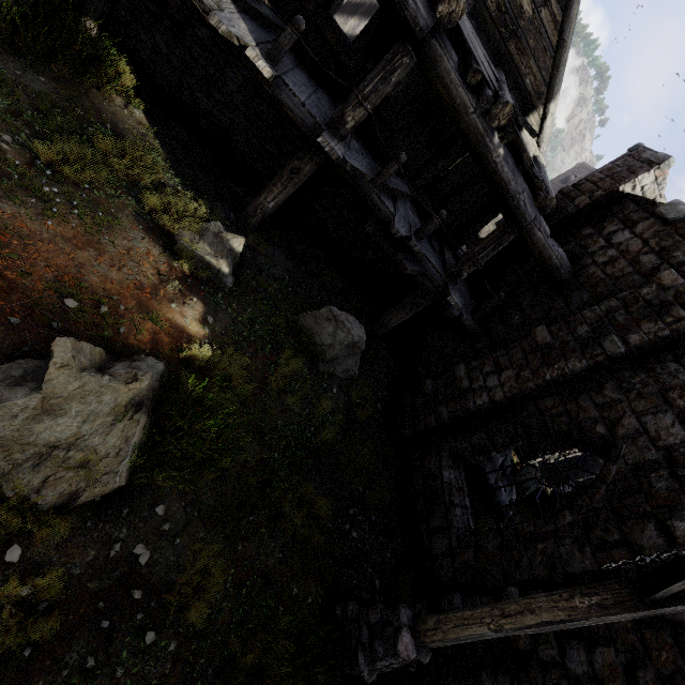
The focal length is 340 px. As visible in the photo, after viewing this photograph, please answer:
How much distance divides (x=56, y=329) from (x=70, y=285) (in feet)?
2.21

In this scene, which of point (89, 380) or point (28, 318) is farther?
point (28, 318)

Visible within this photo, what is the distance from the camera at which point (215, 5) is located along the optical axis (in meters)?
5.20

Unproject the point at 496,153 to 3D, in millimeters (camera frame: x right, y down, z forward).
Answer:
(2981, -3667, 6648)

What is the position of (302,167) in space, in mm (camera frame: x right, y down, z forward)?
(-778, -3391, 6637)

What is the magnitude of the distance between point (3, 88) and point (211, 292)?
13.4 ft

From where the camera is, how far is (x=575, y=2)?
682 centimetres

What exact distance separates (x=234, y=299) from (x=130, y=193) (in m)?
2.35

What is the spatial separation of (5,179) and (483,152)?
24.4ft

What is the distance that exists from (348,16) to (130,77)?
15848mm

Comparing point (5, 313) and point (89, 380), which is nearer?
point (89, 380)

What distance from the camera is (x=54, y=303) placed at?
3.80 meters

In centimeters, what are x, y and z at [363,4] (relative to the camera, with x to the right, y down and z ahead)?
(104, -1679, 1703)

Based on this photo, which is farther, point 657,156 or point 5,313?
point 657,156

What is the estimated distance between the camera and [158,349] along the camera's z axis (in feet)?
14.5

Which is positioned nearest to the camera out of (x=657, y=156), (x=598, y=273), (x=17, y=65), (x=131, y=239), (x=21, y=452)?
(x=21, y=452)

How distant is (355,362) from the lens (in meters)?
7.88

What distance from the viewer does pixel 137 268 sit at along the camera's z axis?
4797 millimetres

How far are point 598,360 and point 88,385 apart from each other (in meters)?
7.99

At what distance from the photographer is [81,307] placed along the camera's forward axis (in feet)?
13.1

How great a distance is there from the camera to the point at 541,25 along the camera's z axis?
7117 mm

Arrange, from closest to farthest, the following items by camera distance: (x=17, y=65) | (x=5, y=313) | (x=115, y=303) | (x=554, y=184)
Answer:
(x=5, y=313) → (x=115, y=303) → (x=17, y=65) → (x=554, y=184)

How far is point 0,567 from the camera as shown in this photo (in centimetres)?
278
